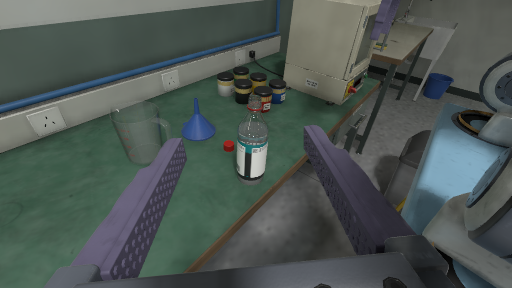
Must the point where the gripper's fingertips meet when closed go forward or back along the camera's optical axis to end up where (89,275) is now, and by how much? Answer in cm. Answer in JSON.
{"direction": "back", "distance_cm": 9.7}

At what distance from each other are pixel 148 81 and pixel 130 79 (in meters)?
0.070

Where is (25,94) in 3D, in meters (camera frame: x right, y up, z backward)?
(-0.688, 0.148, -0.733)

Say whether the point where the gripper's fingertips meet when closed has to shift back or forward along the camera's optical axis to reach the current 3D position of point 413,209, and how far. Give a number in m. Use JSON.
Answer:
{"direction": "forward", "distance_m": 0.144}

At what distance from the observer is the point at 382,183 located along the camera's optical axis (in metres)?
1.910

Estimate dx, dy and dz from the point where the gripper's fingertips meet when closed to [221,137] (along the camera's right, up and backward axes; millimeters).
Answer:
(-108, 21, -659)

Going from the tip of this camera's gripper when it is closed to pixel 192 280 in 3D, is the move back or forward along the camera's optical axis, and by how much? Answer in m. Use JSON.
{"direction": "back", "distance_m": 0.110}

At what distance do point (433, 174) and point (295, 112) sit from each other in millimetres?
658

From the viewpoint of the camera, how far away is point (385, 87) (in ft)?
5.906

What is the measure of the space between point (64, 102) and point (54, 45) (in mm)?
169

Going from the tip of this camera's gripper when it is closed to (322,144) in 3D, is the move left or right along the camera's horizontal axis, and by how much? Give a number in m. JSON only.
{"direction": "right", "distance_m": 0.045}

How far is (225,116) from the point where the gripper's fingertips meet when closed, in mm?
783

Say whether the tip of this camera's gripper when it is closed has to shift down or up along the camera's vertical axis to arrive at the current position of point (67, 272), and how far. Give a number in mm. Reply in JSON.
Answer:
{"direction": "down", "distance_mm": 38}

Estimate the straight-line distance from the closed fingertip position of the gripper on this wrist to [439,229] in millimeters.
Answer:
236

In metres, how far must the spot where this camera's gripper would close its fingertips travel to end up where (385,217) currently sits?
0.103

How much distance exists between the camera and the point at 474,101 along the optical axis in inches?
127.56

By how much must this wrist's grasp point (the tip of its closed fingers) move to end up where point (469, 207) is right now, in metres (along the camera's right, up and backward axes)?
(0.193, -0.056, -0.045)

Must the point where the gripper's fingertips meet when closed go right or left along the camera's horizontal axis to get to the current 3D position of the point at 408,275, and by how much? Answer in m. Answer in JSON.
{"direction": "right", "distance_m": 0.042}

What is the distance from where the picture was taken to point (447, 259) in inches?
10.21

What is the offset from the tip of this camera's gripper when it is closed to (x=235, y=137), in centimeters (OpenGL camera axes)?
(-6.1, 2.1, -66.4)
